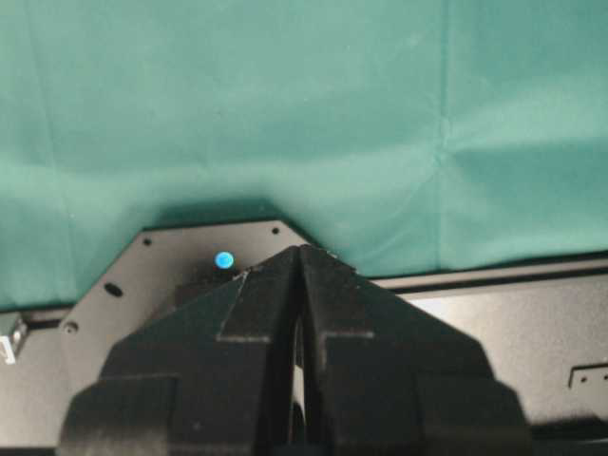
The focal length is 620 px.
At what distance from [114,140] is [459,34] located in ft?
0.68

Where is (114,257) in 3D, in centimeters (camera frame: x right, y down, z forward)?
(-11.6, 1.3, 38.7)

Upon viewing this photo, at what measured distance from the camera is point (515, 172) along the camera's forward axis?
1.304ft

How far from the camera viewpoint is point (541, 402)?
500mm

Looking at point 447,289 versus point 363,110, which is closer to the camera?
point 363,110

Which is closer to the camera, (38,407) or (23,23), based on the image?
(23,23)

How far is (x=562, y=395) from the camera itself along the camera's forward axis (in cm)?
50.1

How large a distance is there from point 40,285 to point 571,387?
408mm

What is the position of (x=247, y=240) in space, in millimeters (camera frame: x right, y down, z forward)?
(-32, 2, 381)

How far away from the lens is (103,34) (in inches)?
13.18

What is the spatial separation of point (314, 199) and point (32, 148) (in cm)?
16.8

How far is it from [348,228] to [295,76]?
4.03 inches

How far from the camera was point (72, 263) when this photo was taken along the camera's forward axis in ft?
1.27

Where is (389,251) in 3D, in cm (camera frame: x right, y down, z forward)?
(5.9, 0.9, 40.9)

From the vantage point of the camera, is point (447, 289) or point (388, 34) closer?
point (388, 34)

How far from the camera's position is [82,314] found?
389mm

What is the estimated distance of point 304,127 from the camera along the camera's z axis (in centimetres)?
36.8

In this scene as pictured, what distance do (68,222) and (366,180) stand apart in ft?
0.60

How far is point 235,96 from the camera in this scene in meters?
0.36

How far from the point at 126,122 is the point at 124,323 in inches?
5.04

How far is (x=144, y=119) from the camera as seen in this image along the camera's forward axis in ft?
1.17
